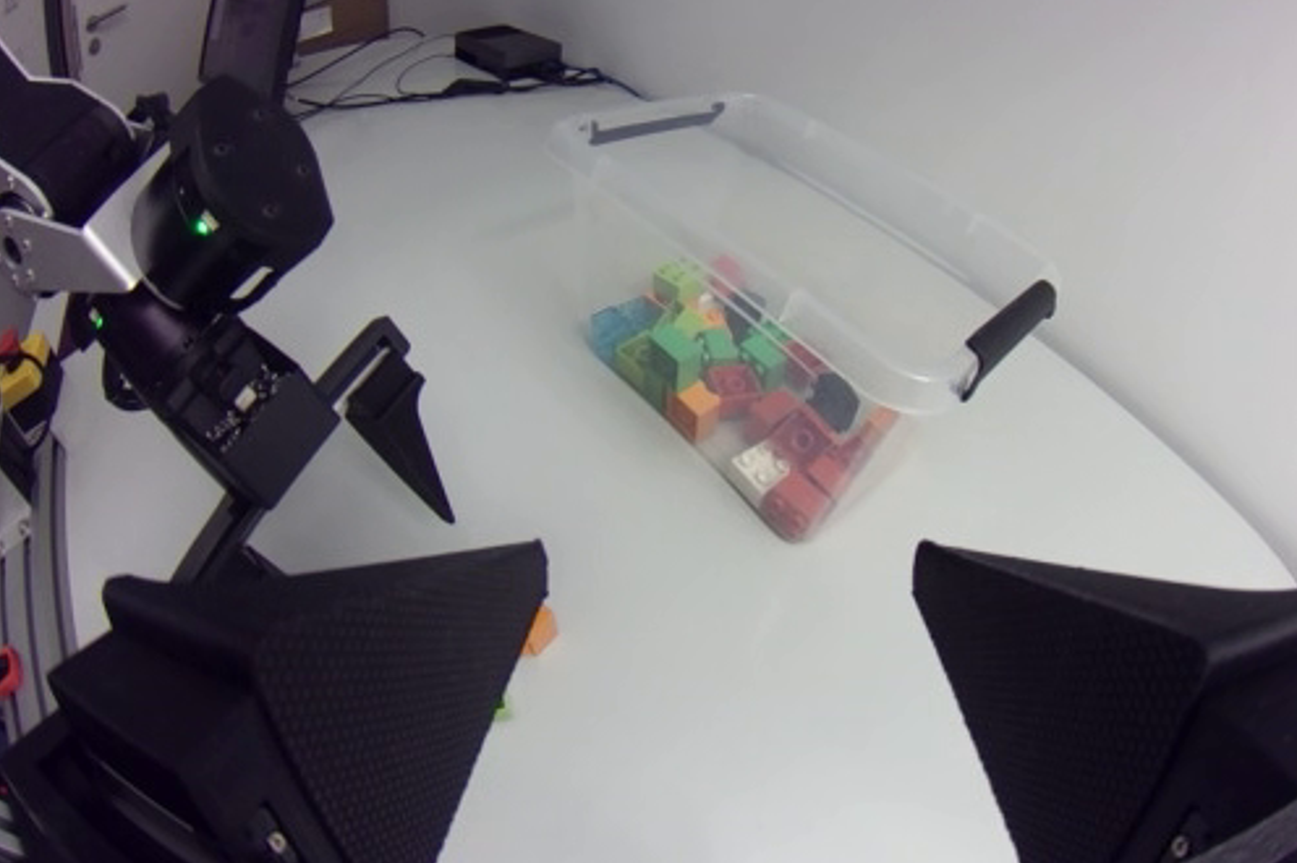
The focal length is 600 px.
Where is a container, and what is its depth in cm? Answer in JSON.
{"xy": [809, 304], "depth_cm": 23.5}
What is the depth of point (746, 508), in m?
0.378
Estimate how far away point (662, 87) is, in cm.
84.0
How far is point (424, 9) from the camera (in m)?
1.321
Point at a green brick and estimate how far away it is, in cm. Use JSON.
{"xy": [764, 356], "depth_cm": 29.0}
